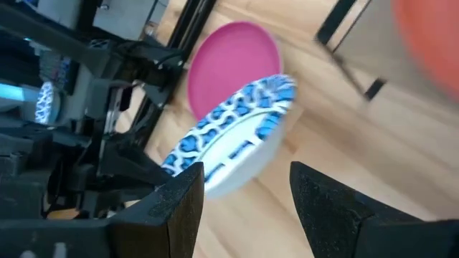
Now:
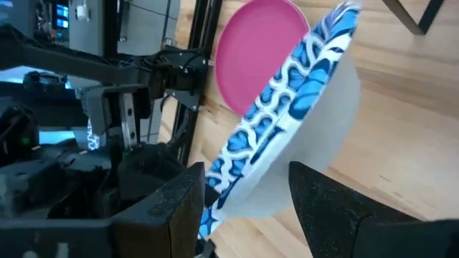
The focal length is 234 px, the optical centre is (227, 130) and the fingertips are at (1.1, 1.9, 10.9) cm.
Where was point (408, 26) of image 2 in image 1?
[357, 91]
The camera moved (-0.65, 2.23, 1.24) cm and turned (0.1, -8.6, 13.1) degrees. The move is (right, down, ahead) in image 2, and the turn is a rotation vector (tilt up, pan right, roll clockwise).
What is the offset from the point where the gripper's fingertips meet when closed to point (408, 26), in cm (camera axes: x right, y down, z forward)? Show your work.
Same point in image 1: (357, 91)
Lens distortion: small
Without the rotation = (357, 91) rotated by (-0.1, 8.6, -13.1) degrees = (393, 52)
Shift in y = 52 - 26 = 26 px
Pixels from centre = 52 - 130 = -78 px
Depth = (focal length * move down - pixels from centre * move ahead) / shift = (234 * 2.23 - (-78) * 1.24) / 26 = (521.82 - (-96.72)) / 26 = 618.54 / 26 = 23.8 cm
Right of the camera ≈ 18.7 cm
Down from the camera ≈ -10.7 cm
From the fingertips = (right, down, depth) - fingertips = (18.7, -10.7, 23.8) - (1.1, 1.9, 10.9) = (17.6, -12.6, 12.9) cm
Between the fingers? no
